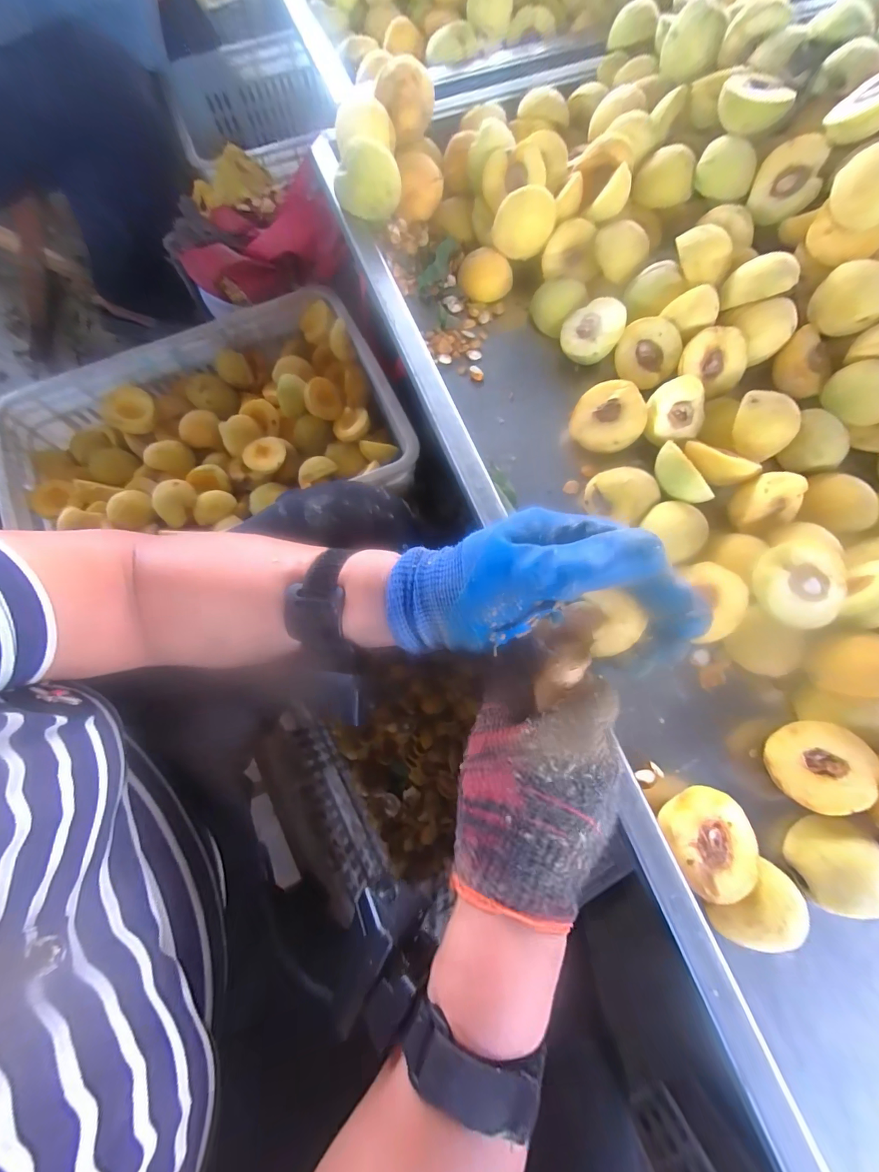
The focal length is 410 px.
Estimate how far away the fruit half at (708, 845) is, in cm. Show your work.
Endpoints: (686, 787), (742, 900)
True span ~ 8.6 cm
Span in pixels = sqrt((742 - 686)**2 + (900 - 787)**2) = 126 px
Distance from the camera = focal length * true span / span in pixels = 410 * 8.6 / 126 = 28.0 cm
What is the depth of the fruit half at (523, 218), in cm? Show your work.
Endpoints: (524, 186), (524, 261)
True span ~ 7.6 cm
Span in pixels = 261 - 186 = 75 px
Distance from the camera = focal length * true span / span in pixels = 410 * 7.6 / 75 = 41.5 cm
